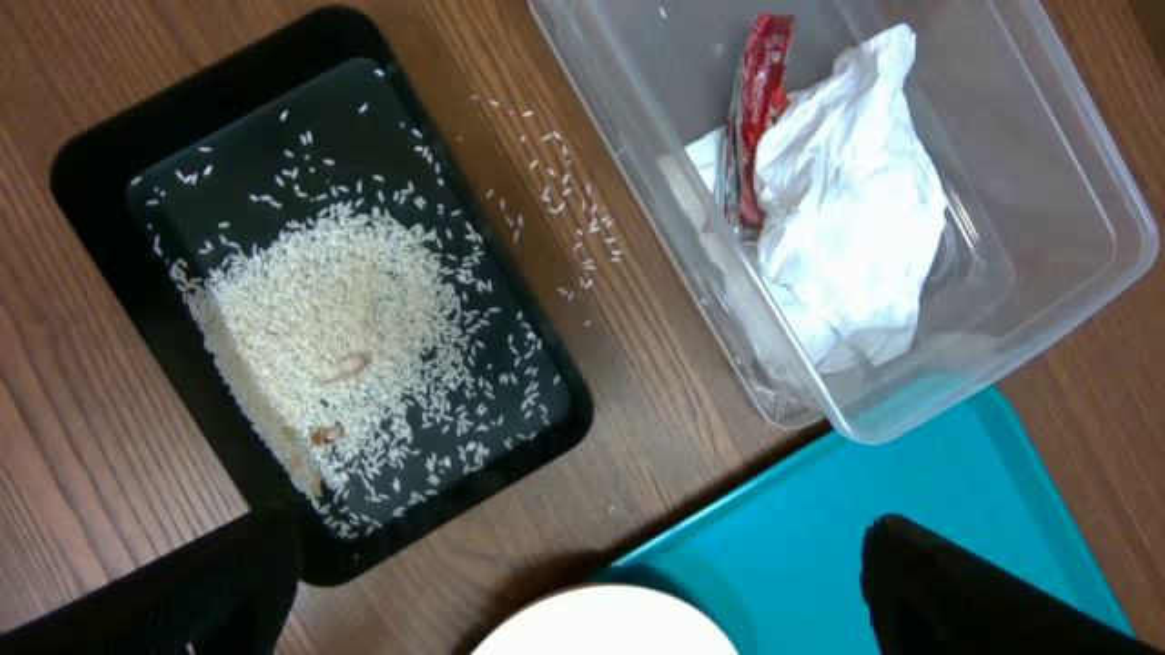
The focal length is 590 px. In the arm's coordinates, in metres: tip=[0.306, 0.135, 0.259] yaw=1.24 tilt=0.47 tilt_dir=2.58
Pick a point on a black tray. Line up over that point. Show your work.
Black tray: at (208, 111)
Going straight down, the gripper lands at: (534, 387)
Offset right in the image ≈ -0.185 m
Offset up in the image ≈ 0.156 m
Image right, in the arm's axes = (cos(yaw), sin(yaw)) = (cos(1.24), sin(1.24)) = (0.325, 0.946)
Image up, in the arm's axes = (-sin(yaw), cos(yaw)) = (-0.946, 0.325)
Move = offset right × image right + offset up × image up = -0.185 × (0.325, 0.946) + 0.156 × (-0.946, 0.325) = (-0.208, -0.124) m
Target = tip + move = (0.306, 0.135) + (-0.208, -0.124) = (0.098, 0.011) m
Length of the move = √((-0.208)² + (-0.124)²) = 0.242 m
Already lined up (within 0.02 m)? 0.242 ≥ 0.02, so no
